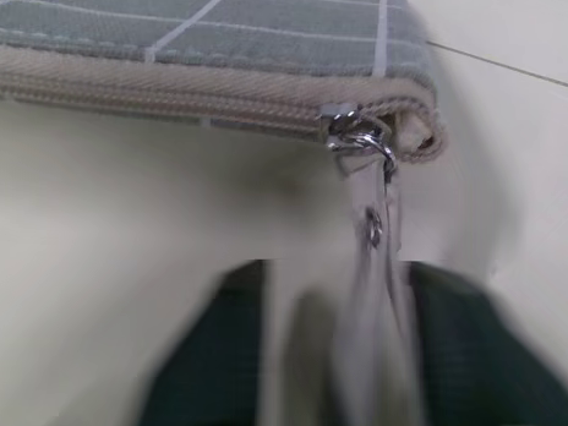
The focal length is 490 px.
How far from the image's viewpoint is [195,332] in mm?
72

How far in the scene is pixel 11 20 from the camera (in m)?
0.099

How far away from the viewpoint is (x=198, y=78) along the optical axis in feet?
0.280

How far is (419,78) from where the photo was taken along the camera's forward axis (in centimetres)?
9.1

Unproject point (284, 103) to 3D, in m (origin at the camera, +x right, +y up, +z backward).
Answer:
(0.000, 0.019, -0.086)

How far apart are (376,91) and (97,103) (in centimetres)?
5.4

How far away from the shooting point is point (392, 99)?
8.8 cm

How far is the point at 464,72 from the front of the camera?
0.173 m

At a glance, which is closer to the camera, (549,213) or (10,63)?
(10,63)

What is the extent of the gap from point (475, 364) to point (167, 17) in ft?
0.313

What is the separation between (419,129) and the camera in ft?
0.310

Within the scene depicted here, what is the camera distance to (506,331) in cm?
7.0

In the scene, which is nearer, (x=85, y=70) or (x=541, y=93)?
(x=85, y=70)

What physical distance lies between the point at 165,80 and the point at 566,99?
0.135m

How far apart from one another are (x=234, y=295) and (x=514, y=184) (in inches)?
3.77

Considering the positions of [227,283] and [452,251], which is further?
[452,251]

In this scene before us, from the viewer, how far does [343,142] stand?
9.1 cm

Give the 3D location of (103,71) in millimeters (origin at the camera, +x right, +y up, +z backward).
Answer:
(-35, 27, -95)

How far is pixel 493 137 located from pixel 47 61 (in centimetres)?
12.4

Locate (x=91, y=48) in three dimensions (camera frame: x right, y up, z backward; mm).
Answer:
(-38, 32, -97)

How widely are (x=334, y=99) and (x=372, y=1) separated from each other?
8.0 centimetres
